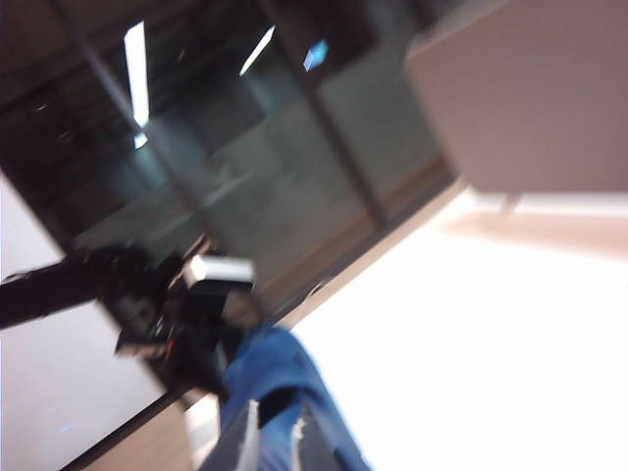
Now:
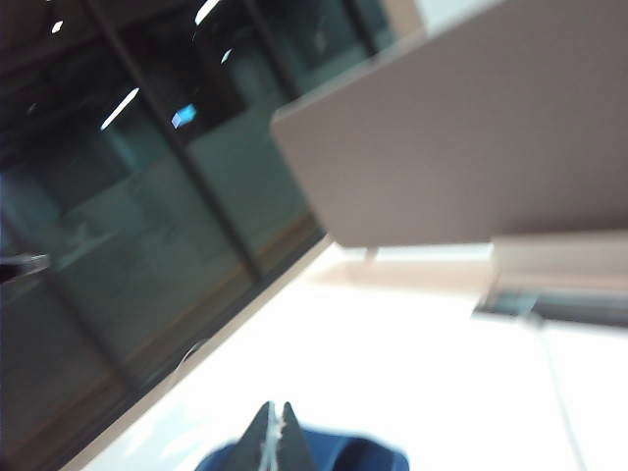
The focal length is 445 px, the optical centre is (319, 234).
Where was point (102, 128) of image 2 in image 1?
[241, 73]
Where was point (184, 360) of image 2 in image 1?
[311, 295]
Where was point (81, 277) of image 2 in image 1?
[224, 213]
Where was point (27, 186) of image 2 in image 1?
[180, 130]
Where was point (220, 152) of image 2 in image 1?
[350, 93]
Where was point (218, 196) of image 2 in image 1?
[346, 139]
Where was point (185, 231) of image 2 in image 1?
[314, 173]
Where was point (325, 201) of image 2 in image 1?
[460, 144]
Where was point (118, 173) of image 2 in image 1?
[255, 117]
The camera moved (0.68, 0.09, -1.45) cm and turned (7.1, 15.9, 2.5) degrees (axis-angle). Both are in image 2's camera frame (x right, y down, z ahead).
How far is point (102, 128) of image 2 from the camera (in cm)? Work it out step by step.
Same point in image 1: (241, 73)
Lens distortion: small
Without the rotation = (241, 73) rotated by (-7.1, -15.9, -2.5) degrees = (103, 128)
Disparity in x = 103 - 102 = 1 px, too small to triangulate
Depth ~ 279.3 cm
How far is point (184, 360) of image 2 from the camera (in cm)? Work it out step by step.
Same point in image 1: (311, 295)
Lens distortion: small
Without the rotation = (311, 295) rotated by (-7.1, -15.9, -2.5) degrees = (186, 360)
Disparity in x = 186 - 184 = 2 px, too small to triangulate
Depth ~ 292.2 cm
